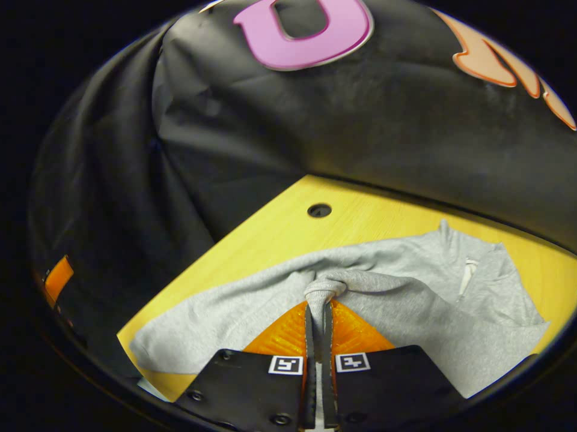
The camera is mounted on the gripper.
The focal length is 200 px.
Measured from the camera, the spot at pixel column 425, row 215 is 33 cm away.
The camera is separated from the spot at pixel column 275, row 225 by 43 cm.
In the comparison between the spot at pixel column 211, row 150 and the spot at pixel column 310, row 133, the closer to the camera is the spot at pixel column 310, row 133.
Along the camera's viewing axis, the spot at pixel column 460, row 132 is 19 cm out.
